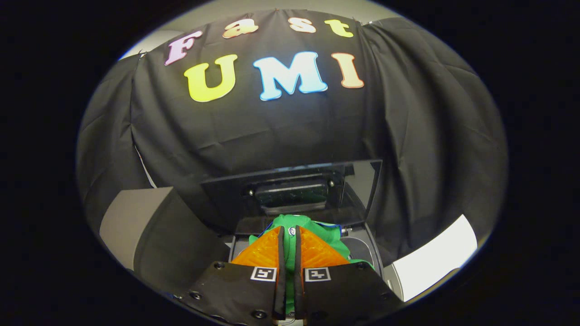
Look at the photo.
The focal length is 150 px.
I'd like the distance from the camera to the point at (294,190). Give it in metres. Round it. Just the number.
0.26
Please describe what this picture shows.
A fisheye view shows a gripper with orange and black fingers at a green fabric item, in front of a black cloth backdrop bearing colourful letters that spell "Fast UMI".
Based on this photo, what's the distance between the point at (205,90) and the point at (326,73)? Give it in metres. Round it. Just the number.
0.66
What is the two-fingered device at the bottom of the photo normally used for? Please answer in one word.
Grasping
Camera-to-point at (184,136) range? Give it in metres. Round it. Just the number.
0.66
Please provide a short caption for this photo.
Gripper reaching green fabric before lettered backdrop
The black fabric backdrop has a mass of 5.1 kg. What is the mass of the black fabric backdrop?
The black fabric backdrop has a mass of 5.1 kg.
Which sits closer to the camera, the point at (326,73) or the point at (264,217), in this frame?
point at (264,217)
